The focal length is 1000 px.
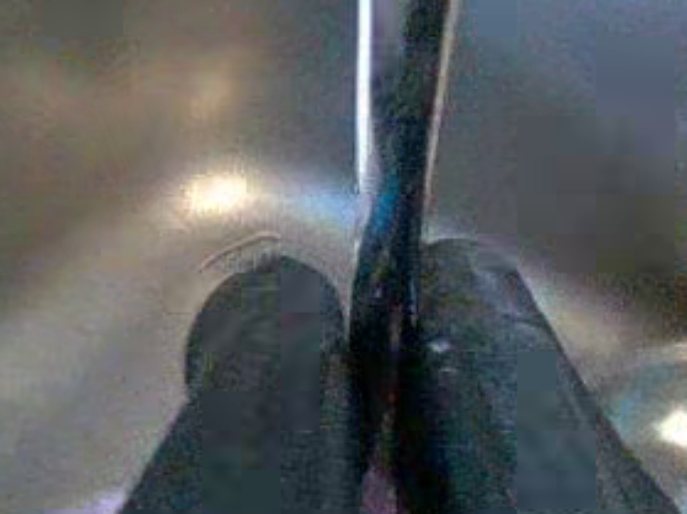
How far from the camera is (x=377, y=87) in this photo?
0.072 meters

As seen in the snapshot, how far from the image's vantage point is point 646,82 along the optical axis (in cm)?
28.0

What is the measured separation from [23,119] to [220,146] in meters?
0.070

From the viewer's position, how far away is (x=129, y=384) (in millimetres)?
295

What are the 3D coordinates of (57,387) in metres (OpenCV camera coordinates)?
(-0.083, 0.038, 0.286)

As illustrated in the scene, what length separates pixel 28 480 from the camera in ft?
0.869

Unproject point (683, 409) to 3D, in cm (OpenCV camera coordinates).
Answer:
(10.1, 4.5, 30.4)

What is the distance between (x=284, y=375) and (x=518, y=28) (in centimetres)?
23.3

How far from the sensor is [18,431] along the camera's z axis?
27.3 centimetres

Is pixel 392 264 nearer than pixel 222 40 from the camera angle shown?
Yes

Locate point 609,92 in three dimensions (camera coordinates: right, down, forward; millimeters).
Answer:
(75, -47, 286)

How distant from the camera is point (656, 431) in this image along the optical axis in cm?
30.1

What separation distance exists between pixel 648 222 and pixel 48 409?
18.6cm

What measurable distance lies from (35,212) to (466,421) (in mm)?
241

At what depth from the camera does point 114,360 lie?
0.976 feet

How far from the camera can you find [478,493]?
63 mm

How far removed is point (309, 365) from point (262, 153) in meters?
0.254

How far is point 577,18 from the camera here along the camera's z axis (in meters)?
0.277

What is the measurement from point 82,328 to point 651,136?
6.93 inches
